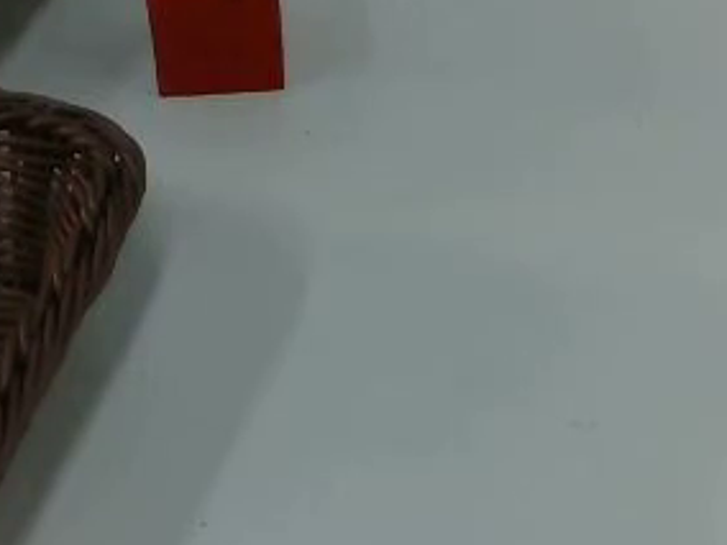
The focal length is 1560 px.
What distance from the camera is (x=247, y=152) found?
1.915 feet

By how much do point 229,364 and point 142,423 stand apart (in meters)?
0.036

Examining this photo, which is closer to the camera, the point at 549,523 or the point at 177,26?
the point at 549,523

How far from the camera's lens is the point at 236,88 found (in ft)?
1.989

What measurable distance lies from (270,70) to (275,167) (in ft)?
0.149

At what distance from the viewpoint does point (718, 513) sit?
46.5 centimetres

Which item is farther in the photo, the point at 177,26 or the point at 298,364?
the point at 177,26

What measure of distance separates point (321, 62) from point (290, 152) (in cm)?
5.4

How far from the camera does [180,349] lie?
1.688 feet

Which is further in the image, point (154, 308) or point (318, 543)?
point (154, 308)

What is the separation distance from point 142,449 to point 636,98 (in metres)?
0.242

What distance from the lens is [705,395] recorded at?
1.633ft

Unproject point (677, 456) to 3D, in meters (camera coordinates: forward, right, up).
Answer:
(0.480, 0.097, -0.057)

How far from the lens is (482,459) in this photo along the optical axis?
480 millimetres

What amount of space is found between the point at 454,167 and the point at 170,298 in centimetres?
11.9

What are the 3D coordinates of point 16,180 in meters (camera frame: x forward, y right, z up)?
(0.507, -0.111, 0.029)

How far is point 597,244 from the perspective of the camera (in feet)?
1.795

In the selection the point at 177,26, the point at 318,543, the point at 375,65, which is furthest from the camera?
the point at 375,65

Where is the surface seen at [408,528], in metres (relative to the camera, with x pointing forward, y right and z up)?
(0.462, 0.013, -0.077)

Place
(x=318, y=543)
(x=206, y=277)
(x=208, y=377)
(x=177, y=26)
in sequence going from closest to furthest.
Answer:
(x=318, y=543), (x=208, y=377), (x=206, y=277), (x=177, y=26)

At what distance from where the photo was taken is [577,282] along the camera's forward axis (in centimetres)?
53.4

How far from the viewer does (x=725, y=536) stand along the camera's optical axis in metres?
0.459

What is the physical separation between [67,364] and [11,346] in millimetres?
77
